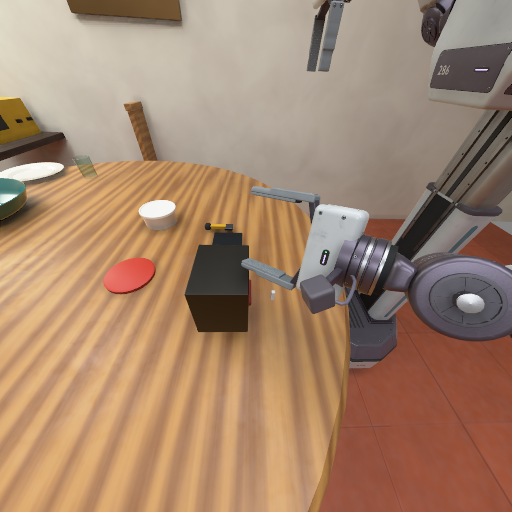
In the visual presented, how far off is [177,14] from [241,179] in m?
1.12

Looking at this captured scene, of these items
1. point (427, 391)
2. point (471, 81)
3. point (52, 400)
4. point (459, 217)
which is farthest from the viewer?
point (427, 391)

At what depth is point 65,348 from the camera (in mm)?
399

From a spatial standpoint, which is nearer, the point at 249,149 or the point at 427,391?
the point at 427,391

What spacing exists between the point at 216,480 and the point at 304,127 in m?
2.00

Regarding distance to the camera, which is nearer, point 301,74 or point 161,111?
point 301,74

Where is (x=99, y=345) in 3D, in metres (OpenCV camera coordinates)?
(-0.331, 0.189, 0.406)

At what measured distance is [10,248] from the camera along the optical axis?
0.60m

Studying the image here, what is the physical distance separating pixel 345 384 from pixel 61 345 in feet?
1.93

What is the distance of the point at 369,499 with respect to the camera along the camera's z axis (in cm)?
75.0

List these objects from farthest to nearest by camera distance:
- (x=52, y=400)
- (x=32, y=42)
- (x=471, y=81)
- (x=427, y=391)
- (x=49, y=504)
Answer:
1. (x=32, y=42)
2. (x=427, y=391)
3. (x=471, y=81)
4. (x=52, y=400)
5. (x=49, y=504)

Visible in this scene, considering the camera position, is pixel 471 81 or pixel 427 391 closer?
pixel 471 81

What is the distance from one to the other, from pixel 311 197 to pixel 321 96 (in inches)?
69.52

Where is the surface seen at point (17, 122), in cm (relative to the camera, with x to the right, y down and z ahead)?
(-172.1, -96.3, 138.5)

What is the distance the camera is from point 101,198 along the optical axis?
0.85 metres

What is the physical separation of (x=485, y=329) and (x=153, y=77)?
203.7 cm

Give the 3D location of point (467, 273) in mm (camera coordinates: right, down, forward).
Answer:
(163, 14, 148)

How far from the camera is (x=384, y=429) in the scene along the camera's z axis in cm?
90.2

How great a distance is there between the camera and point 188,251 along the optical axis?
0.63 metres

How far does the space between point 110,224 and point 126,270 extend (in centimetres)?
29.2

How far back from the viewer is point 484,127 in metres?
0.54

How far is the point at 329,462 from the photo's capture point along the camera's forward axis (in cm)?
30.2

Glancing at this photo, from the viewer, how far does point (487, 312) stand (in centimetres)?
14.4
